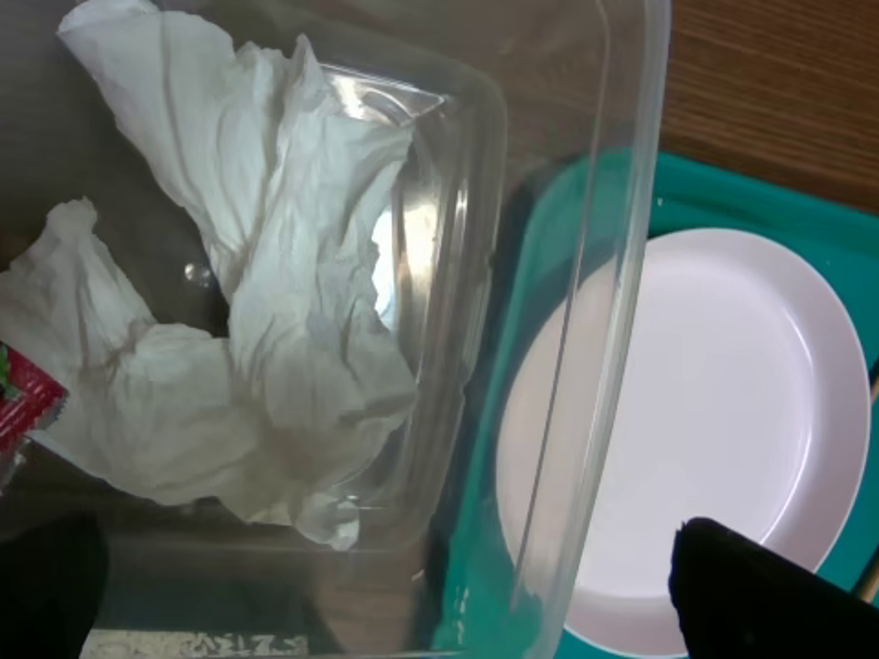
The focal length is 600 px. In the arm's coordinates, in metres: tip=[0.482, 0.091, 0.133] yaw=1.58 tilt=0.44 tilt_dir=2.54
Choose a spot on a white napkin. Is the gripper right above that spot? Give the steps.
White napkin: pixel (249, 418)
Going straight down, the gripper lands at: (306, 401)
Error right in the image ≈ -0.018 m
Error up in the image ≈ -0.006 m
Image right, in the arm's axes = (cos(yaw), sin(yaw)) = (cos(1.58), sin(1.58)) = (-0.009, 1.000)
Image up, in the arm's axes = (-sin(yaw), cos(yaw)) = (-1.000, -0.009)
Move = error right × image right + error up × image up = -0.018 × (-0.009, 1.000) + (-0.006) × (-1.000, -0.009) = (0.006, -0.018) m
Goal = tip + move = (0.482, 0.091) + (0.006, -0.018) = (0.488, 0.073) m
Distance to move = √(0.006² + (-0.018)²) = 0.019 m
Lined up (within 0.02 m)? 0.019 < 0.02, so yes
